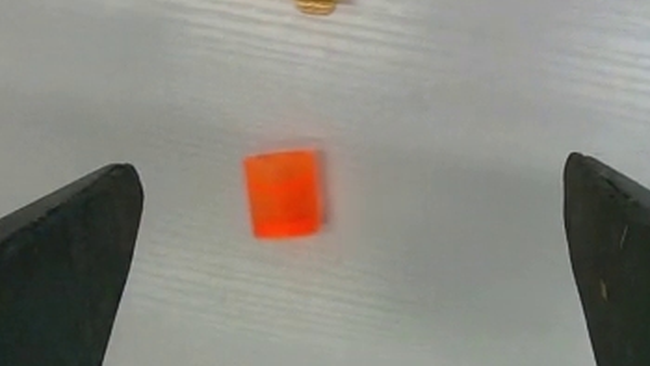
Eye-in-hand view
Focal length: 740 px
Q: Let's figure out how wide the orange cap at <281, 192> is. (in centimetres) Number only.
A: 2.8
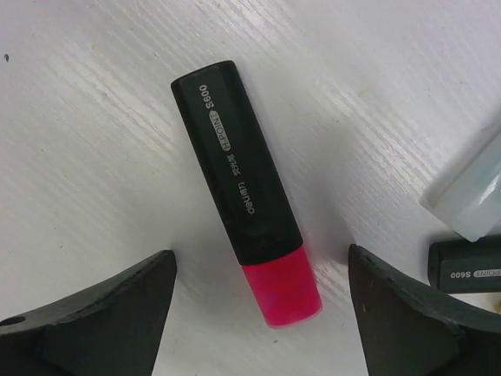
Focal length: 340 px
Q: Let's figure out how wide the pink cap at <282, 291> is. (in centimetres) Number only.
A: 2.6
